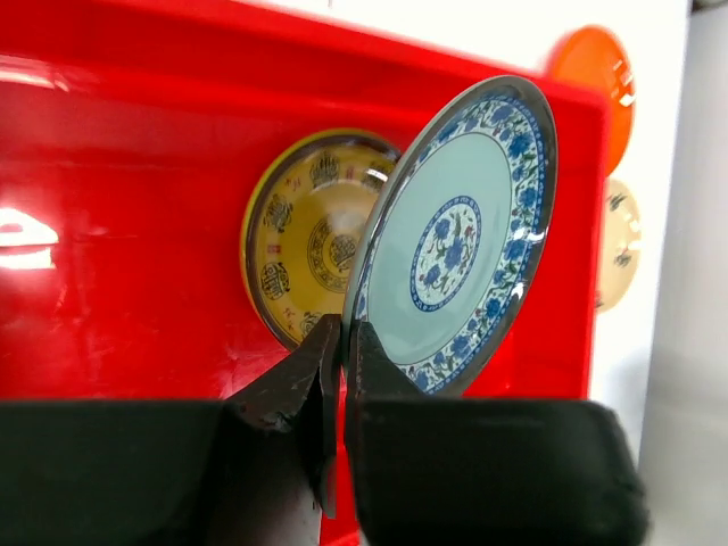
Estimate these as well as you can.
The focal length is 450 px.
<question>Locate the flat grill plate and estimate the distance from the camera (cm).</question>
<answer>I can't spot any flat grill plate.</answer>
<question>How far does pixel 521,496 lie from the point of view of this shot (cm)?</question>
<answer>3.0 cm.</answer>
<question>Where in the image do you see a dark brown-yellow plate, and how far from the camera (in cm)?</question>
<answer>298,241, 27.4 cm</answer>
<question>How much larger is the depth of pixel 717,151 than that of the red plastic bin at 115,228 (cm)?</question>
<answer>35.5 cm.</answer>
<question>How far away from the viewer does the blue-grey patterned plate sit (cm)?</question>
<answer>19.6 cm.</answer>
